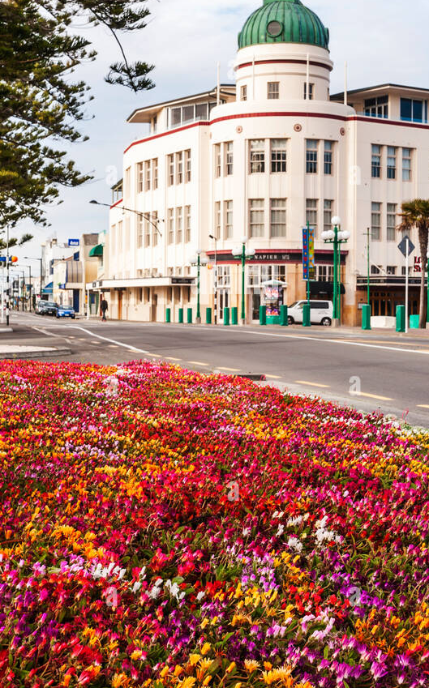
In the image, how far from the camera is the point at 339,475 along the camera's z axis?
215 inches

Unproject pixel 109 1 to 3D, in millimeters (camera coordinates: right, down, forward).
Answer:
(-1885, -6185, 14950)

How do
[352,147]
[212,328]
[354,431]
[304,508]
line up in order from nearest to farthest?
[304,508], [354,431], [212,328], [352,147]

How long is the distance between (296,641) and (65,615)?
2.79 feet

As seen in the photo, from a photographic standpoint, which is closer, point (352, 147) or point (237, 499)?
point (237, 499)

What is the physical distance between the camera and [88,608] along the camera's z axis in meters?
3.09

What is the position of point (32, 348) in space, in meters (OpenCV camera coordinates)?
(-3.95, 0.08, 18.31)

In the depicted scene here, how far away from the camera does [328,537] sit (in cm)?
407

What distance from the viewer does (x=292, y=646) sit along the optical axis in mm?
2955

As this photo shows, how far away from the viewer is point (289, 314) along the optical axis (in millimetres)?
57234

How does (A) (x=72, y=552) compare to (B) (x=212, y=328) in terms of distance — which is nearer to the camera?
(A) (x=72, y=552)

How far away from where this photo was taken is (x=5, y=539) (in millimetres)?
3827

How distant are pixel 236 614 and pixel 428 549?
1.36m

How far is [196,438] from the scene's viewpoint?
6.38 metres

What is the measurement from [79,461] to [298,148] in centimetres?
6620

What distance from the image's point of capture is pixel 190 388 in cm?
994

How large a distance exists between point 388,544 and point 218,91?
7620 cm

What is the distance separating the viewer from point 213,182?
7326cm

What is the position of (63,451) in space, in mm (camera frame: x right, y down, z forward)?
(-969, 691, 5427)

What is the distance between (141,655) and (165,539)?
3.66ft

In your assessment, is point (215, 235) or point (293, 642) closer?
point (293, 642)

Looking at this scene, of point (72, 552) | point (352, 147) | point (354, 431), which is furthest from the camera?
point (352, 147)

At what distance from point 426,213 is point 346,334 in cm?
2750
